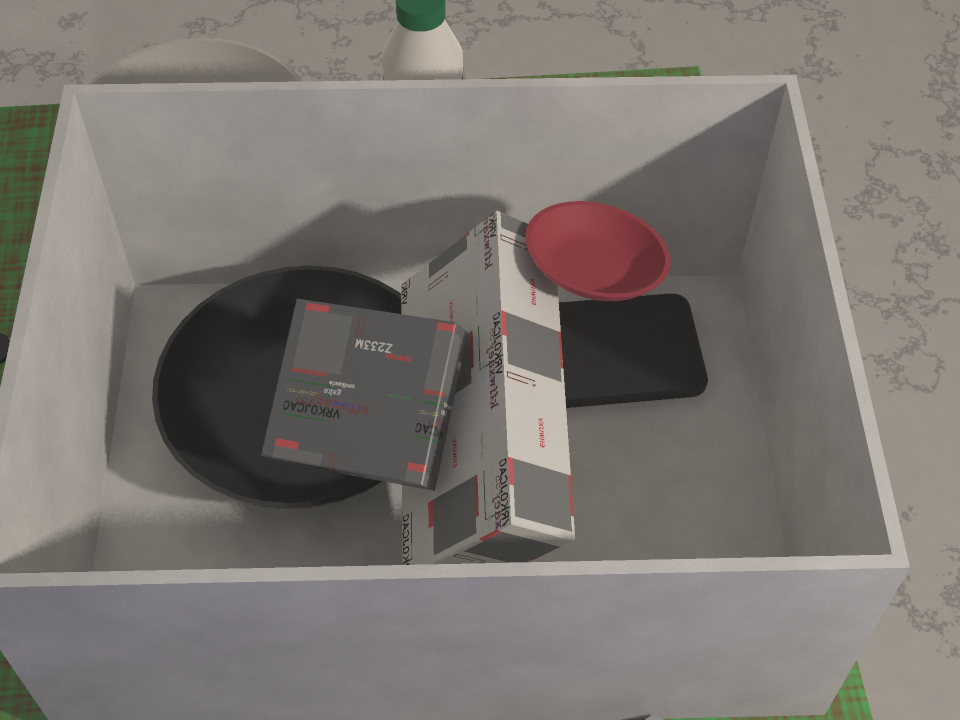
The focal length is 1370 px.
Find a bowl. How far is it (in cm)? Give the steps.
Pixel: (597, 250)
Opposite edges: (525, 237), (669, 266)
Apparent size = √((669 - 525)² + (266 - 237)²) = 147 px
Physical size ≈ 7.8 cm
Depth = focal length · physical size / apparent size = 1370 · 7.8 / 147 = 72.7 cm
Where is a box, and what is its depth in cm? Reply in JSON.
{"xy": [494, 407], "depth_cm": 67.7}
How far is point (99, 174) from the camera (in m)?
0.79
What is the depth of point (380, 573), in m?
0.58
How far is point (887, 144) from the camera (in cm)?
225.4
